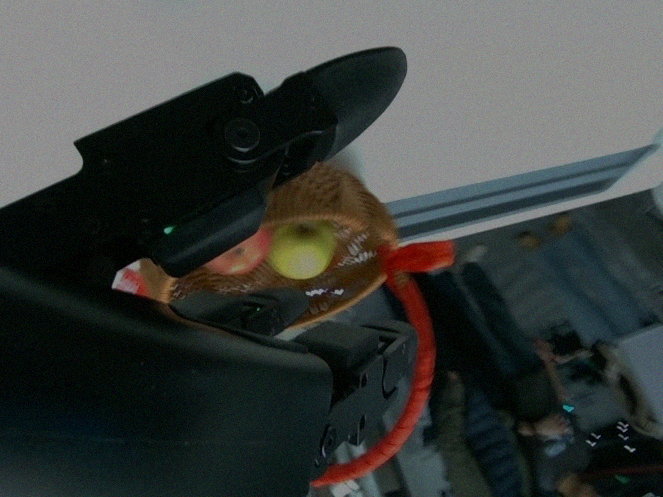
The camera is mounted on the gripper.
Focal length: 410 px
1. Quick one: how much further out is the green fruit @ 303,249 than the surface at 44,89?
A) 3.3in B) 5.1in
B)
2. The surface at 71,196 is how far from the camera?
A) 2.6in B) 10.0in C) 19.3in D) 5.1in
A)
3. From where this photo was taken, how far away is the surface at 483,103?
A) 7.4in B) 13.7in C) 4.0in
B)
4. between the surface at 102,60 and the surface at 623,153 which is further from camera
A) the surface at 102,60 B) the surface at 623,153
B)
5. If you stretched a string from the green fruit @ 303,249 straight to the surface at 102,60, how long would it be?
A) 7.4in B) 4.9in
A)
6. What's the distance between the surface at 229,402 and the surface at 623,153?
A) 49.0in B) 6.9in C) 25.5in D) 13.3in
C)
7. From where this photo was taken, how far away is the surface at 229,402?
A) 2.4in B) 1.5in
A)
